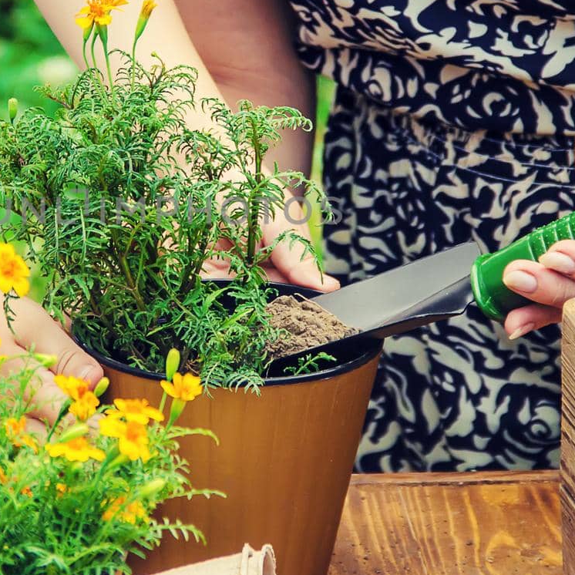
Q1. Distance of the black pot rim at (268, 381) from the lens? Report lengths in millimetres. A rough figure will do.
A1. 878

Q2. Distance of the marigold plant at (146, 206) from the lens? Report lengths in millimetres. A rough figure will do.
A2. 893

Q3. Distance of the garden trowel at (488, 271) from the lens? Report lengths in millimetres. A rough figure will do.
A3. 959

